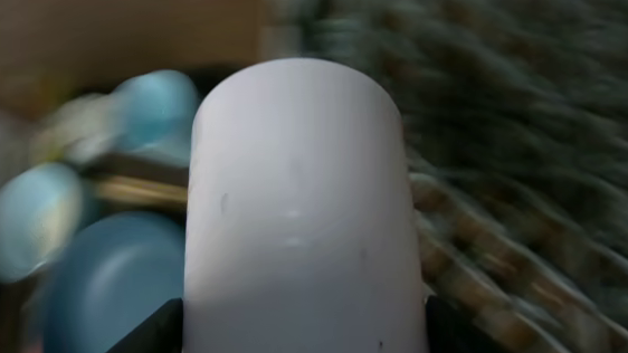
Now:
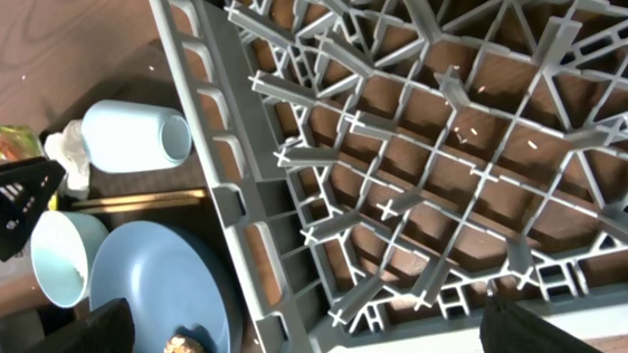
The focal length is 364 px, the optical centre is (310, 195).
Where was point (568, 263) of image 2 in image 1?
out of view
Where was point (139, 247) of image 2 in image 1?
[124, 242]
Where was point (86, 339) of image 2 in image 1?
on the gripper
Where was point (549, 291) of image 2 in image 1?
out of view
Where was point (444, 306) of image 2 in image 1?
out of view
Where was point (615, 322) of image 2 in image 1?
out of view
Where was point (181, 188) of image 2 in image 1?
hidden
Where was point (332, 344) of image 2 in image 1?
out of view
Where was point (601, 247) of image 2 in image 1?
out of view
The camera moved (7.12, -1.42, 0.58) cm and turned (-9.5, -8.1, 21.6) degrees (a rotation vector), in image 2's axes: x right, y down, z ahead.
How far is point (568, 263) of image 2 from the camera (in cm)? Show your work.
Match in image 1: out of view, so can't triangulate
Estimated depth ~ 23.5 cm
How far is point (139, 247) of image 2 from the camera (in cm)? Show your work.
Match in image 1: (124, 242)
Lens distortion: small
With the camera's turn undone = (124, 242) rotated by (9.5, 8.1, -21.6) degrees = (204, 233)
Parallax in x = 204 - 139 = 65 px
Pixels from centre = 204 - 310 = -106 px
Depth = (focal length * move right - pixels from centre * move ahead) / parallax = (364 * 7.12 - (-106) * 0.58) / 65 = (2591.68 - (-61.48)) / 65 = 2653.16 / 65 = 40.8 cm
